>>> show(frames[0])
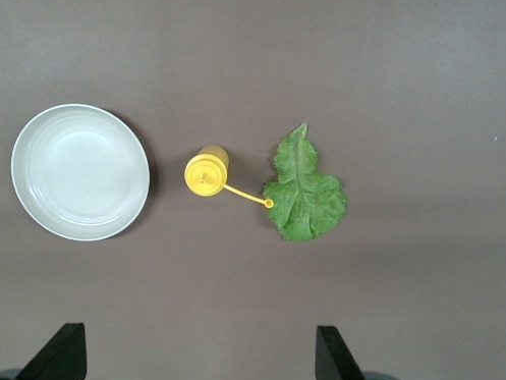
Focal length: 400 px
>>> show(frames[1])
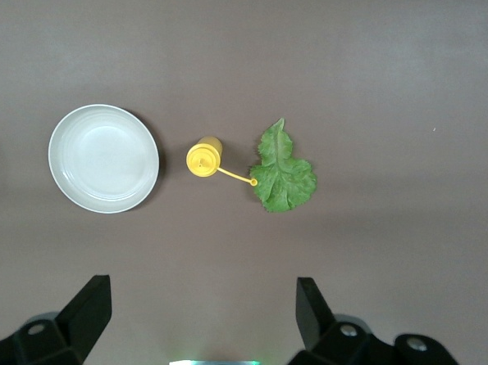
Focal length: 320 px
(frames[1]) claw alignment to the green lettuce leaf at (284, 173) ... Right by 11.7 centimetres / up by 0.5 centimetres.
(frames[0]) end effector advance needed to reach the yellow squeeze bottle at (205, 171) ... 26.5 centimetres.
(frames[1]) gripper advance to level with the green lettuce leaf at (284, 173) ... 41.2 centimetres.
